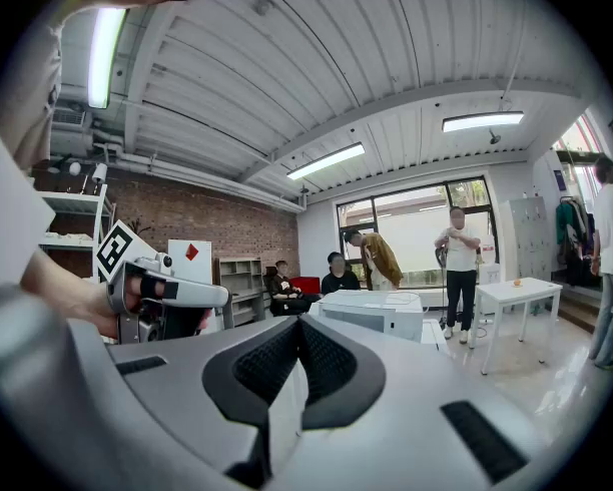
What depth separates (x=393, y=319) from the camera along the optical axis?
1.670ft

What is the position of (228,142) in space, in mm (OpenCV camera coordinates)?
(-1142, -1517, 1818)

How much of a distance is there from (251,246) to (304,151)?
82.75 inches

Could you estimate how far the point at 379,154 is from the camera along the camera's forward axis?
2.340m

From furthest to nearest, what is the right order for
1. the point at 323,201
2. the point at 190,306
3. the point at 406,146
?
the point at 323,201, the point at 406,146, the point at 190,306

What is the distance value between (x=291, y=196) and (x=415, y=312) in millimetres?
4100

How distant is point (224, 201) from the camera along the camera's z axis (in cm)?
262.6

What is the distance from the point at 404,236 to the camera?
315.8 cm

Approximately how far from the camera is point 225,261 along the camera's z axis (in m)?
2.438

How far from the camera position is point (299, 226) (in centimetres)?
439.7

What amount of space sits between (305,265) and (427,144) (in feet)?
12.768

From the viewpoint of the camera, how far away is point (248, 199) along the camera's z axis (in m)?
3.109

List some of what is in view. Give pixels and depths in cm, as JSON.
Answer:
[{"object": "microwave", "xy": [372, 311], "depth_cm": 56.6}]

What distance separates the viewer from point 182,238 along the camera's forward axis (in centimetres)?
197.8

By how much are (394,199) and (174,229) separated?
446.7 cm

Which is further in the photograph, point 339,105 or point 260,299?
point 260,299

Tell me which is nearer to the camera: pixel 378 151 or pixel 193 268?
pixel 193 268

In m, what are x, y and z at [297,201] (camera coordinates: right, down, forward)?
(-0.245, -1.267, 4.276)
